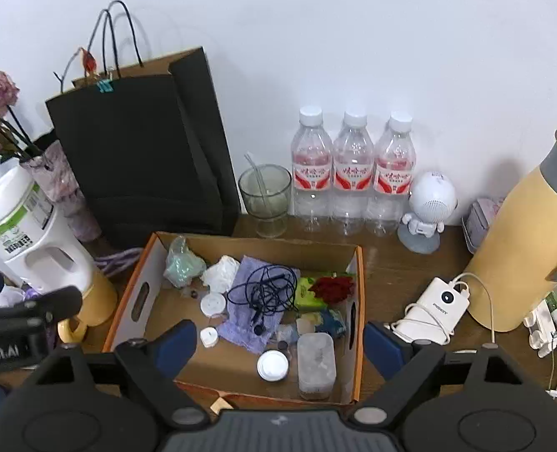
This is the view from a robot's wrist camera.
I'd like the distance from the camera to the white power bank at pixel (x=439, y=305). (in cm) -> 38.5 centimeters.
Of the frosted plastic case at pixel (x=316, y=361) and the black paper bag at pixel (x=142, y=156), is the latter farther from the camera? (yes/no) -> Yes.
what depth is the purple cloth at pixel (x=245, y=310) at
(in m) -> 0.425 meters.
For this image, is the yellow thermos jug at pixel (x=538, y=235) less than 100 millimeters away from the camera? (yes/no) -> No.
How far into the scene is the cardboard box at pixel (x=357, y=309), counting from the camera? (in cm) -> 37.4 centimeters.
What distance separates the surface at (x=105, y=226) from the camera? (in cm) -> 52.1 centimeters.
